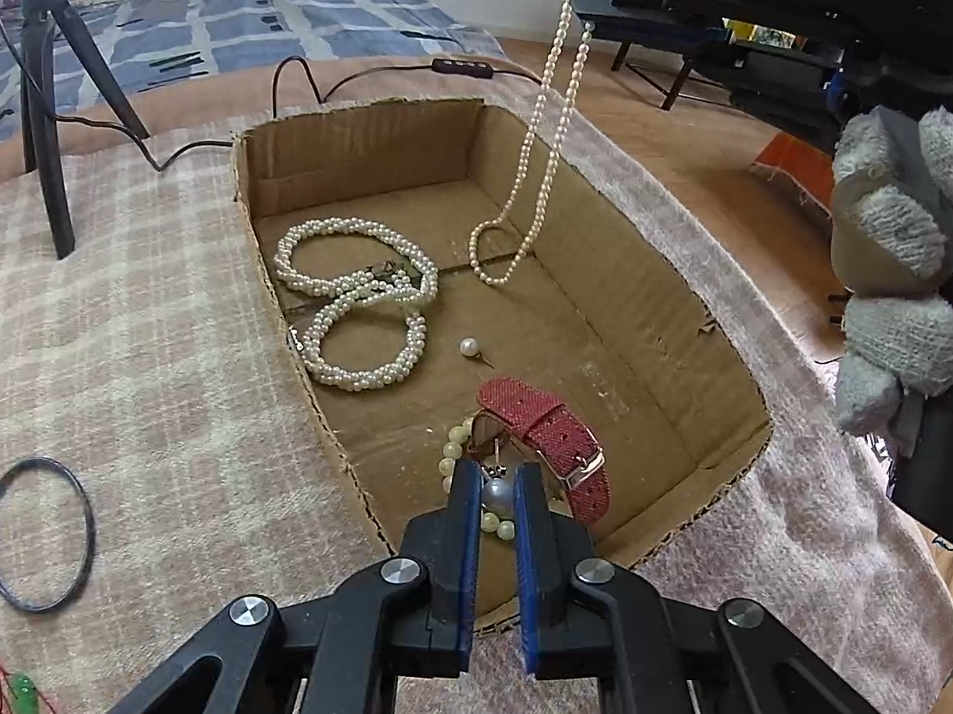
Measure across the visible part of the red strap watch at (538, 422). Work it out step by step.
True span ~ 5.9 cm
Edges: (500, 377), (609, 505)
Span in the image = sqrt((609 - 500)**2 + (505 - 377)**2) = 168 px
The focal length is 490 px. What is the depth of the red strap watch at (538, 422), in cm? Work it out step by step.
Depth = focal length * true span / span in the image = 490 * 5.9 / 168 = 17.2 cm
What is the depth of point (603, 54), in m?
1.79
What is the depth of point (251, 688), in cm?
5.0
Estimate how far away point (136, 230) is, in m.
0.23
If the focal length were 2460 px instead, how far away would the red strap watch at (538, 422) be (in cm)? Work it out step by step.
Depth = focal length * true span / span in the image = 2460 * 5.9 / 168 = 86.4 cm
